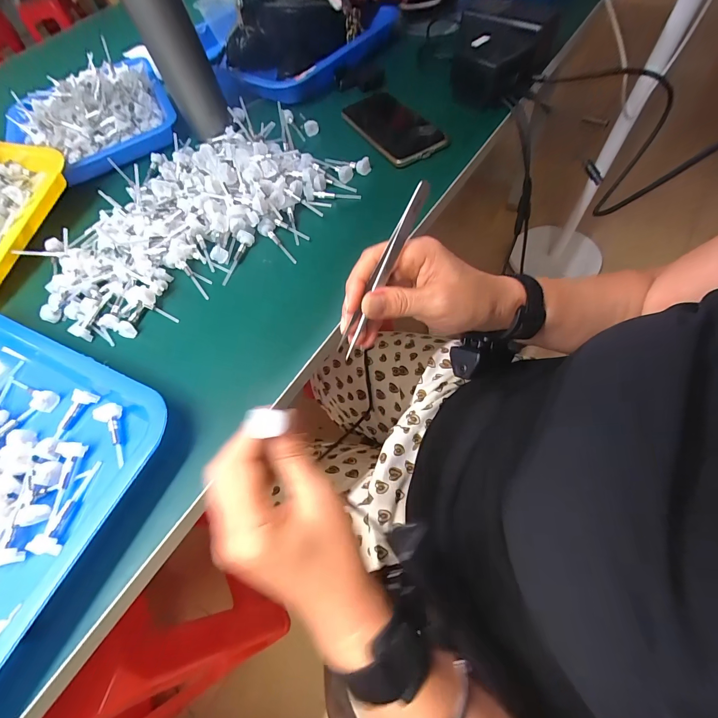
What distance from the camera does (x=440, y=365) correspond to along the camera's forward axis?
0.505 meters

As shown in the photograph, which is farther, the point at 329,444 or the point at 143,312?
the point at 329,444

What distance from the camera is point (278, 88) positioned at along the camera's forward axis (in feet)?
1.579

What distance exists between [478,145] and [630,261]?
107.1cm

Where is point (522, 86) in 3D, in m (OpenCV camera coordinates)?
(0.222, -0.371, 0.458)

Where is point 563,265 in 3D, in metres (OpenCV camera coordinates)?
(0.731, -0.334, 1.202)

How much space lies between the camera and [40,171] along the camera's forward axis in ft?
1.446

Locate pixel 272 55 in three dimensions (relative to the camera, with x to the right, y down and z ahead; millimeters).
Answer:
(-137, -479, 529)

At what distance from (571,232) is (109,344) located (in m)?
1.334

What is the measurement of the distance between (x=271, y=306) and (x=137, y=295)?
13.9 cm

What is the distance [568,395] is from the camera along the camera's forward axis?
11.33 inches

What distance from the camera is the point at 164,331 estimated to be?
33.8cm

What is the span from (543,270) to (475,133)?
822 mm

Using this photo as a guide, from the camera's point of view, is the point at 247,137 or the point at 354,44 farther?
the point at 354,44

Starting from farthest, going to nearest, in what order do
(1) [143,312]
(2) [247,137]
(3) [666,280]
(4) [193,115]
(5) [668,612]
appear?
(4) [193,115] → (2) [247,137] → (1) [143,312] → (3) [666,280] → (5) [668,612]

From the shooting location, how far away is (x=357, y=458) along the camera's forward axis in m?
0.502

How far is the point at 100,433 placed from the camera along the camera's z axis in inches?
11.36

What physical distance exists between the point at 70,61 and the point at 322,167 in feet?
1.685

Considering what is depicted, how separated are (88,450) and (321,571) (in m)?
0.234

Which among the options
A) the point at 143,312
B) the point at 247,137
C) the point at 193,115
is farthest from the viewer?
the point at 193,115

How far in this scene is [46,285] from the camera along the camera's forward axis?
1.229ft

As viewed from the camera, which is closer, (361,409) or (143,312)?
(143,312)

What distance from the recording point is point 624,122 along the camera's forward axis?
2.718 ft
